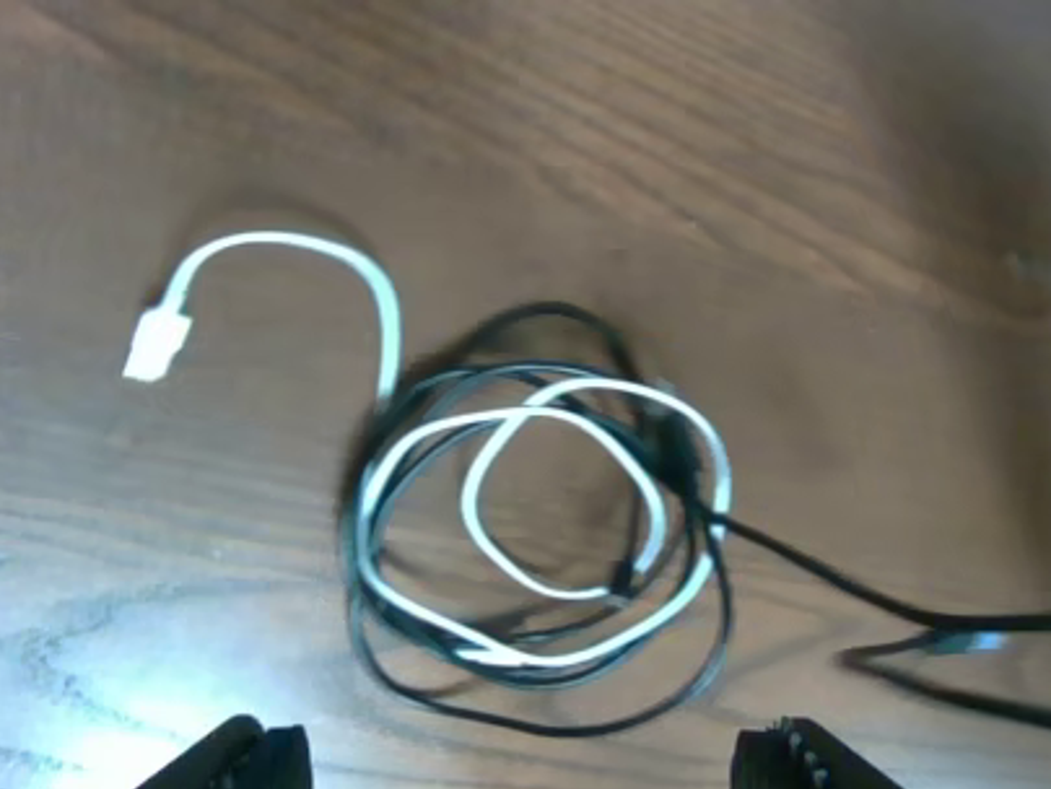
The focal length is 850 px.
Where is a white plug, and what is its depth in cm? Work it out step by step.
Location: (164, 325)
Edge pixels: (144, 381), (168, 309)
Span in the image = √((168 - 144)² + (381 - 309)²) = 76 px
Physical span ≈ 2.8 cm
Depth = focal length · physical span / span in the image = 850 · 2.8 / 76 = 31.3 cm
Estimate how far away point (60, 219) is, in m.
0.30
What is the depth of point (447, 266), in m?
0.36
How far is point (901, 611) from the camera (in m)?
0.49
